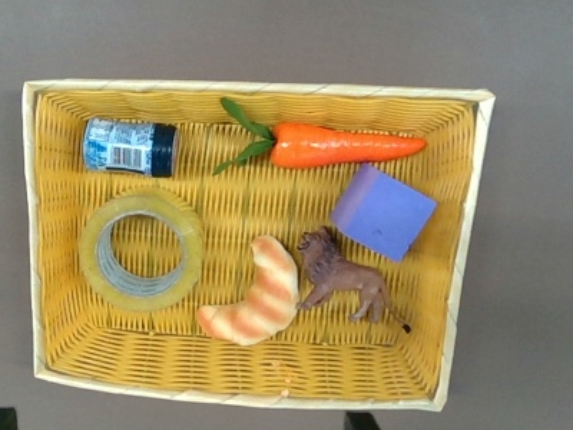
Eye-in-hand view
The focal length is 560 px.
<question>Find the true width of the tape. Measure in cm.</question>
<answer>11.2</answer>
<question>Measured side to side, is the yellow basket larger than 90 cm?</question>
<answer>Nope</answer>
<question>Can you measure the tape near (128, 291) to the yellow basket near (328, 363) (cm)?</question>
<answer>20.7</answer>
<question>Kindly provide the distance between the carrot near (297, 145) and the croissant near (245, 321). Measure in cm.</question>
<answer>17.4</answer>
